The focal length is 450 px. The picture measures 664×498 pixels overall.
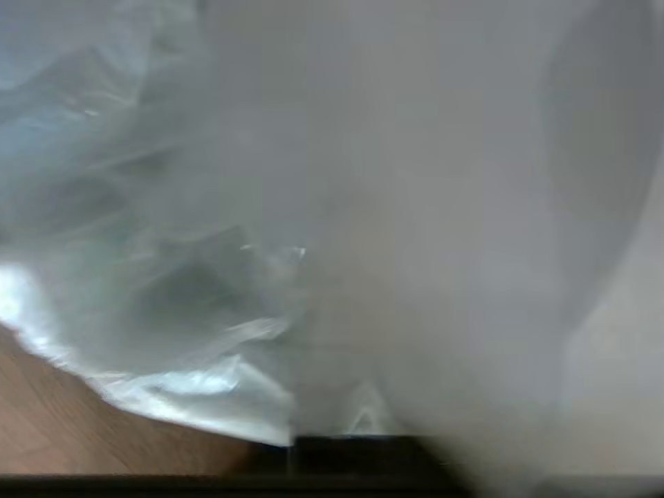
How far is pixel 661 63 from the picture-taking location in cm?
34.0

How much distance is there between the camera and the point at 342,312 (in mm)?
497

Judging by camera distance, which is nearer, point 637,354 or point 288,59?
point 288,59

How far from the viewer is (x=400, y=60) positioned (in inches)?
14.17

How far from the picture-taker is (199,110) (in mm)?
416

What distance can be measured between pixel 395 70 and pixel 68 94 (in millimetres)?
286

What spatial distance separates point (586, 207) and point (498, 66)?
15.5 centimetres

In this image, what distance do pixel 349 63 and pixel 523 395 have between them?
417mm

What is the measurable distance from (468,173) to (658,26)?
17.8cm

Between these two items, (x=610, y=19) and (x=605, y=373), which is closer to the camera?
(x=610, y=19)

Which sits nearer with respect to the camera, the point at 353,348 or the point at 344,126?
the point at 344,126

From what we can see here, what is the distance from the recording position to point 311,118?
0.397 m

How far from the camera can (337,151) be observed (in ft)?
1.342

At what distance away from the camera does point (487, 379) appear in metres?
0.510

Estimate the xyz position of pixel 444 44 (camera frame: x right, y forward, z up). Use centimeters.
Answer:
(8.8, 34.8, 16.1)

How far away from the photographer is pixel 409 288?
1.527ft

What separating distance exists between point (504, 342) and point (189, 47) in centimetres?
42.6

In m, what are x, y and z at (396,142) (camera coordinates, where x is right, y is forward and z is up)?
(0.058, 0.397, 0.095)

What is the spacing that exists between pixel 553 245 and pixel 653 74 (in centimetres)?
16.3

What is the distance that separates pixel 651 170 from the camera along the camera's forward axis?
37.8 centimetres

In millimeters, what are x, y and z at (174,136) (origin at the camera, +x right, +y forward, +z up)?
(-150, 433, 107)
